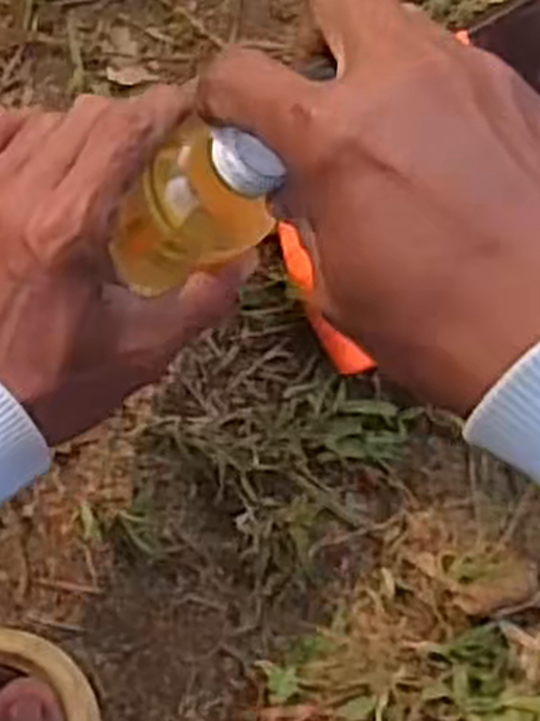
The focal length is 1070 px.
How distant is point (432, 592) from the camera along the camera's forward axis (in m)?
0.522

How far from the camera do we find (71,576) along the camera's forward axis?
0.500 m

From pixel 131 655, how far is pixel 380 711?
0.116 metres

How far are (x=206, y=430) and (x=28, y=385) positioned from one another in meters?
0.163

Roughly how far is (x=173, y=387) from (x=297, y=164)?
24.5 cm

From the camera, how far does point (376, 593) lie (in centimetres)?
51.9

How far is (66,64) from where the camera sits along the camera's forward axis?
1.592 ft

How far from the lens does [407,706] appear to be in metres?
0.518

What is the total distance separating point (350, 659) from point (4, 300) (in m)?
0.264

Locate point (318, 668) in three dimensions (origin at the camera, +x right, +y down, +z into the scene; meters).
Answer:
(0.021, 0.141, 0.515)

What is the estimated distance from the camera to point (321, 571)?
51.5 cm

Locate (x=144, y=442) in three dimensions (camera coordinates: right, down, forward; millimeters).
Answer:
(-59, 38, 499)

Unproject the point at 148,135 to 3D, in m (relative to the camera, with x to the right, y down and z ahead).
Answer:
(-0.041, -0.075, 0.352)

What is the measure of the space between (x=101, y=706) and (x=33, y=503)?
0.098m

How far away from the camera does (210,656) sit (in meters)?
0.510

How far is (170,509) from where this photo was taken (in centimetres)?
50.6

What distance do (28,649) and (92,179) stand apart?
0.233m

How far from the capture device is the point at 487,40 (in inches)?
17.47
